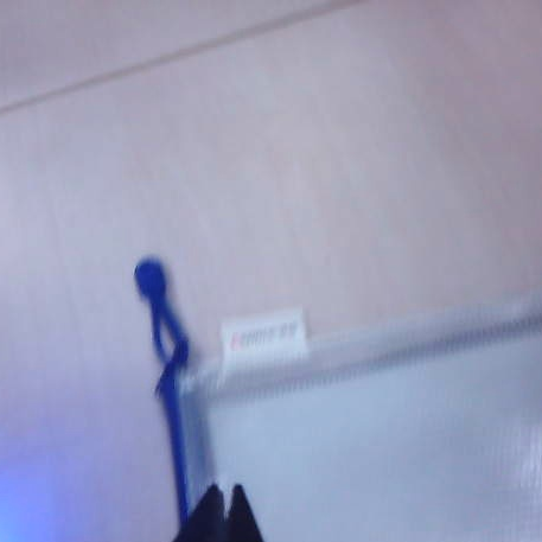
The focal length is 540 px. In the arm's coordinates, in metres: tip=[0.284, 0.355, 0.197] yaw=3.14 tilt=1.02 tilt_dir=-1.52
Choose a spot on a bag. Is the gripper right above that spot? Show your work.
Bag: pixel (428, 451)
Spot straight below the gripper: (296, 530)
Gap right in the image ≈ 0.059 m
Gap up in the image ≈ 0.033 m
Image right, in the arm's axes = (cos(yaw), sin(yaw)) = (cos(3.14), sin(3.14)) = (-1.000, 0.002)
Image up, in the arm's axes = (-sin(yaw), cos(yaw)) = (-0.002, -1.000)
Move = gap right · image right + gap up · image up = 0.059 · (-1.000, 0.002) + 0.033 · (-0.002, -1.000) = (-0.059, -0.033) m
New position = tip + move = (0.284, 0.355) + (-0.059, -0.033) = (0.225, 0.322) m
Length of the move = √((-0.059)² + (-0.033)²) = 0.068 m
Lined up (within 0.02 m)? 0.068 ≥ 0.02, so no
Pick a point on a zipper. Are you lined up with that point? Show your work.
Zipper: pixel (179, 439)
Spot straight below the gripper: (296, 530)
Gap right in the image ≈ -0.056 m
Gap up in the image ≈ 0.039 m
Image right, in the arm's axes = (cos(yaw), sin(yaw)) = (cos(3.14), sin(3.14)) = (-1.000, 0.002)
Image up, in the arm's axes = (-sin(yaw), cos(yaw)) = (-0.002, -1.000)
Move = gap right · image right + gap up · image up = -0.056 · (-1.000, 0.002) + 0.039 · (-0.002, -1.000) = (0.056, -0.039) m
New position = tip + move = (0.284, 0.355) + (0.056, -0.039) = (0.340, 0.316) m
Length of the move = √(0.056² + (-0.039)²) = 0.068 m
Lined up (within 0.02 m)? 0.068 ≥ 0.02, so no
